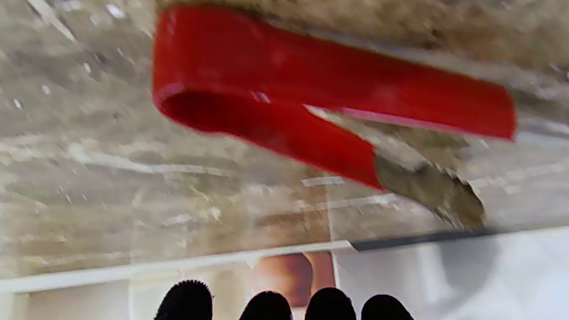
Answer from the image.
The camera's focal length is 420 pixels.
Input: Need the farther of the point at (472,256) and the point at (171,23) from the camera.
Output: the point at (472,256)
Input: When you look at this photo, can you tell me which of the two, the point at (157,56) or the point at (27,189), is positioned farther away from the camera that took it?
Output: the point at (27,189)
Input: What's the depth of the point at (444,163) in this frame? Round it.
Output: 0.24 m
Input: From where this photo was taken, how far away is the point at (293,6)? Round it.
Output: 0.12 m
